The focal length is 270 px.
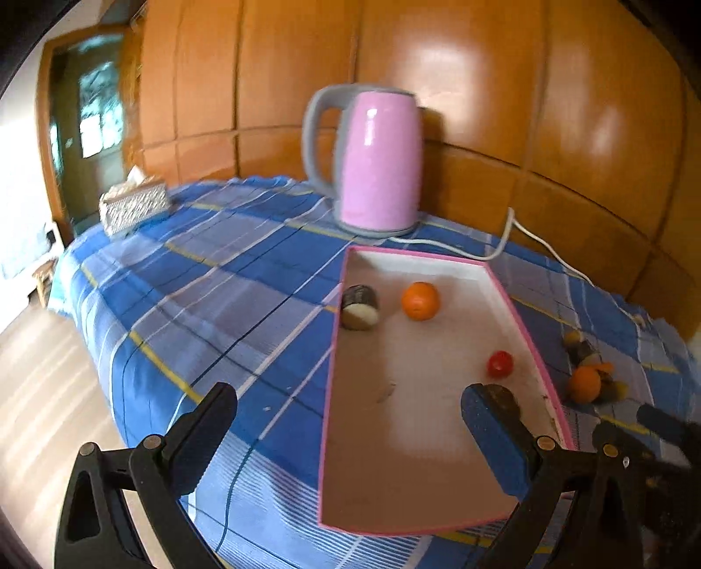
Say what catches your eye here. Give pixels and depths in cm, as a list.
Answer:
- pink kettle (379, 160): 34.0 cm
- patterned tissue box (134, 206): 40.6 cm
- pink-rimmed white tray (416, 460): 15.8 cm
- small red fruit (500, 363): 20.3 cm

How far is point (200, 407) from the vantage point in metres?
0.080

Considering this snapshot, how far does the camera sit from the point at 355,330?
0.250m

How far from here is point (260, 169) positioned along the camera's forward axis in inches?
26.35

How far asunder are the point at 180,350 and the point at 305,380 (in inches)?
4.91

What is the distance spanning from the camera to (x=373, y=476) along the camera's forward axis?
0.149 m

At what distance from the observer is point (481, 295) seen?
0.309 metres

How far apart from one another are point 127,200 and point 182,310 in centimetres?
37.4

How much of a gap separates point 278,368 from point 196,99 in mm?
935

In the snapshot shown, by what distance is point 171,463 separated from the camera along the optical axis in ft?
0.176

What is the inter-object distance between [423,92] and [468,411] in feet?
1.822

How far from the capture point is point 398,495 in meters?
0.138

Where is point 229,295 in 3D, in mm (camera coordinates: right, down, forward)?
(-134, -11, 285)

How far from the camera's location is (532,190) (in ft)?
1.322

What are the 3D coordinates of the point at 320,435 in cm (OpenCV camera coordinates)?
(-1.9, 9.1, 17.1)

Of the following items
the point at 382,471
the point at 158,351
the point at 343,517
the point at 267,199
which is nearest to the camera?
the point at 343,517

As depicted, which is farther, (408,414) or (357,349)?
(357,349)
